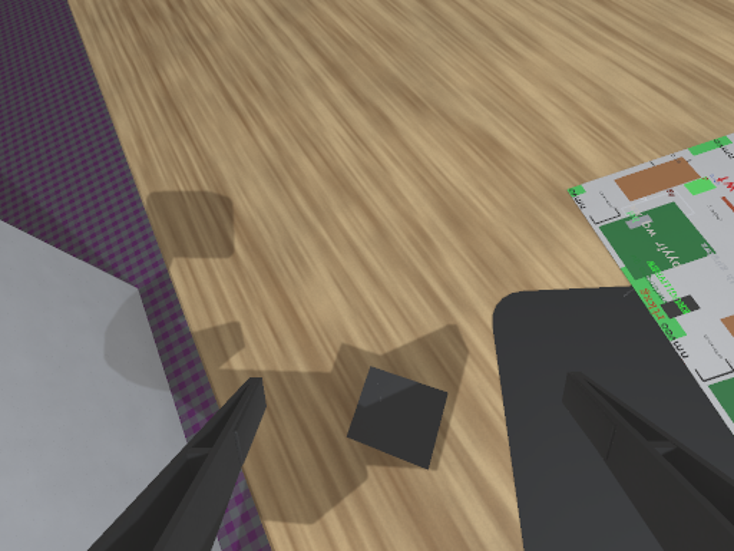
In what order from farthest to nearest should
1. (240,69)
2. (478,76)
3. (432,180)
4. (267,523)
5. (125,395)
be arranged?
(125,395), (240,69), (478,76), (432,180), (267,523)

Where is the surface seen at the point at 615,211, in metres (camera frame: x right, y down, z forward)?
(0.112, -0.029, 0.161)

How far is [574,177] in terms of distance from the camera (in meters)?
0.172

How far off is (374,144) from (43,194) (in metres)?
1.341

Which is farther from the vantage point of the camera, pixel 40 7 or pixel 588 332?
pixel 40 7

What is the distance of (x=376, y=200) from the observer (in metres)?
0.183

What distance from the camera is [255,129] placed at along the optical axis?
8.45 inches

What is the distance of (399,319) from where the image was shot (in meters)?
0.156

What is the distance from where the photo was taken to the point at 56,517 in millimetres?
430

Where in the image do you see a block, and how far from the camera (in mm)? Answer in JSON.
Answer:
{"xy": [399, 416], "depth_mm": 119}

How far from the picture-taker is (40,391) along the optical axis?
1.650 ft

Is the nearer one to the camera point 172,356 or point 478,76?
point 478,76

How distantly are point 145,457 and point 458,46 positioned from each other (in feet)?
2.426

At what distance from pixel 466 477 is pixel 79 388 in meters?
0.665

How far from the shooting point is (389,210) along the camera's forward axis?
0.179m

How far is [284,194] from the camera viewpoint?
0.192m

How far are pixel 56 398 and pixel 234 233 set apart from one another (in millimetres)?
543

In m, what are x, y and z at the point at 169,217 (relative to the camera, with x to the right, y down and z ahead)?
(-0.109, -0.032, 0.197)
